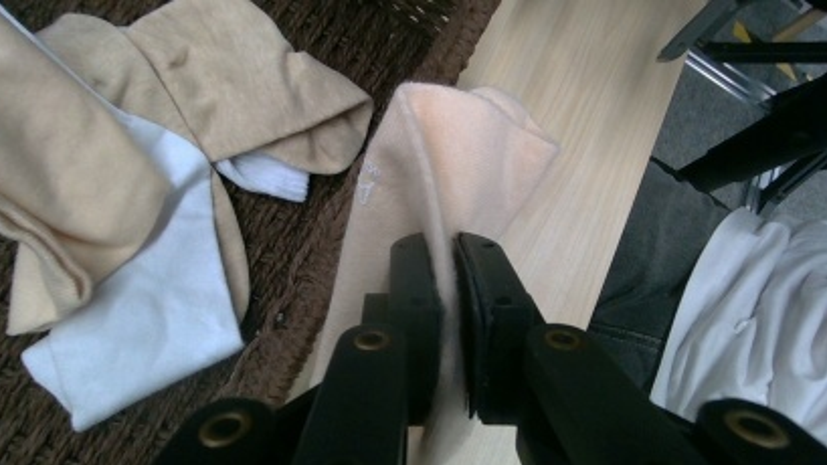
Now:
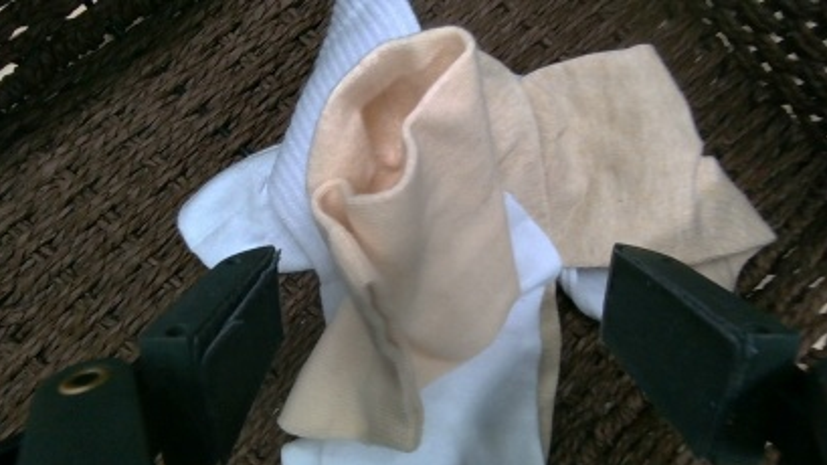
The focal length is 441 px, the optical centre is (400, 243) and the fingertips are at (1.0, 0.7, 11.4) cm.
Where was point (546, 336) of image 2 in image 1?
[221, 214]
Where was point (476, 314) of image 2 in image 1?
[125, 205]
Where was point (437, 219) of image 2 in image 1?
[46, 141]
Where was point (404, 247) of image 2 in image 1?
[9, 164]
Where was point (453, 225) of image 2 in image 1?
[68, 144]
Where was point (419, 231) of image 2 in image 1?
[23, 150]
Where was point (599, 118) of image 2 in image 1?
[207, 44]
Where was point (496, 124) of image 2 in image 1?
[103, 66]
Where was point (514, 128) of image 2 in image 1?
[120, 66]
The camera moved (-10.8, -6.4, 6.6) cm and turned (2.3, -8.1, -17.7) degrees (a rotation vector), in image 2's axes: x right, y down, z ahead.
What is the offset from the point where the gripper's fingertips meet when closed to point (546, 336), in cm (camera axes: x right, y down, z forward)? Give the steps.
In image 1: (221, 214)
Lens distortion: small
With the camera's turn undone = (221, 214) rotated by (-2.3, 8.1, 17.7) degrees = (303, 191)
Disparity in x = 303 - 546 = -243 px
Pixels from centre = 303 - 400 = -97 px
Depth = (focal length * move right - pixels from centre * move ahead) / disparity = (441 * (-10.8) - (-97) * 6.6) / (-243) = (-4762.8 - (-640.2)) / (-243) = -4122.6 / (-243) = 17.0 cm
Right of the camera = (x - centre x) * depth / focal length = (546 - 400) * 17.0 / 441 = 5.6 cm
Down from the camera = (y - centre y) * depth / focal length = (336 - 243) * 17.0 / 441 = 3.6 cm
Offset = (right, down, depth) - fingertips = (5.6, 3.6, 17.0) - (1.0, 0.7, 11.4) = (4.6, 2.9, 5.6) cm
Between the fingers? no
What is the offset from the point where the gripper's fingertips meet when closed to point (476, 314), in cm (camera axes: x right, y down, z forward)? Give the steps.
In image 1: (125, 205)
Lens distortion: small
With the camera's turn undone = (125, 205) rotated by (-2.3, 8.1, 17.7) degrees = (225, 158)
Disparity in x = 225 - 476 = -251 px
Pixels from centre = 225 - 400 = -175 px
Depth = (focal length * move right - pixels from centre * move ahead) / disparity = (441 * (-10.8) - (-175) * 6.6) / (-251) = (-4762.8 - (-1155)) / (-251) = -3607.8 / (-251) = 14.4 cm
Right of the camera = (x - centre x) * depth / focal length = (476 - 400) * 14.4 / 441 = 2.5 cm
Down from the camera = (y - centre y) * depth / focal length = (314 - 243) * 14.4 / 441 = 2.3 cm
Offset = (right, down, depth) - fingertips = (2.5, 2.3, 14.4) - (1.0, 0.7, 11.4) = (1.5, 1.6, 3.0) cm
Between the fingers? no
